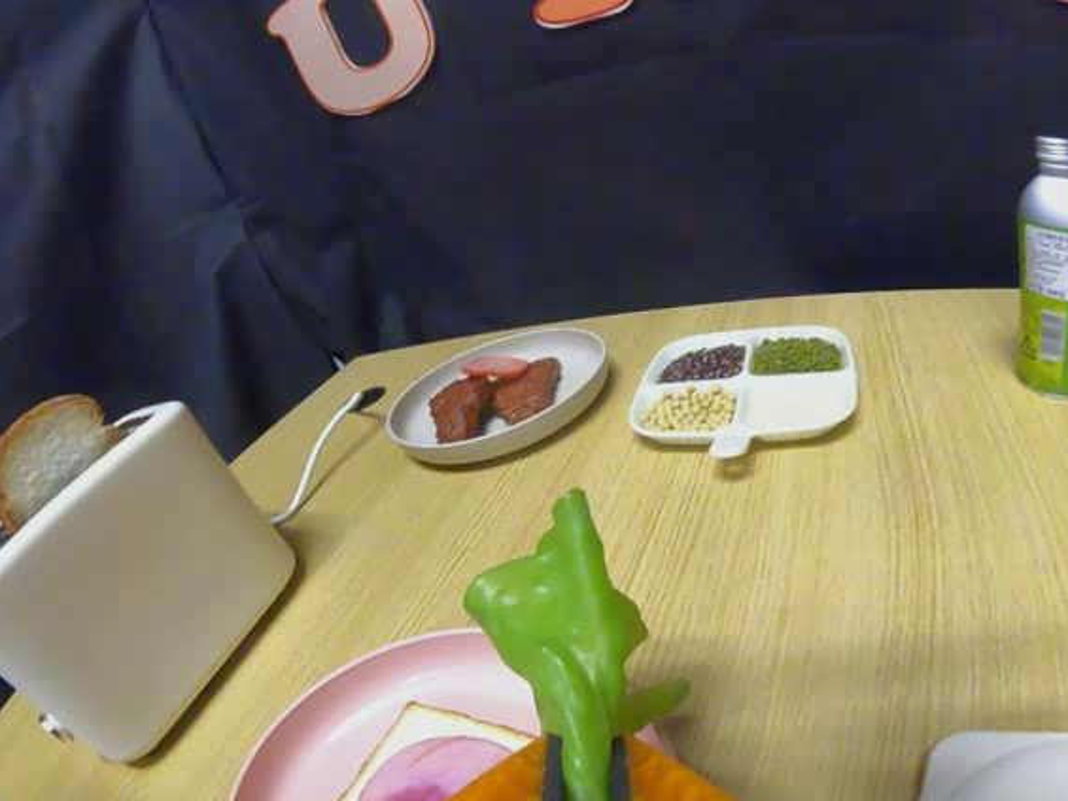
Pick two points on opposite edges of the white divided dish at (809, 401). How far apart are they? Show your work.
Physical span ≈ 16.1 cm
Opposite edges: (632, 404), (856, 382)
Span in the image = √((856 − 632)² + (404 − 382)²) = 225 px
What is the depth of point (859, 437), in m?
0.36
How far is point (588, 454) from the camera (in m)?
0.44
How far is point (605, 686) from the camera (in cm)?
14.5
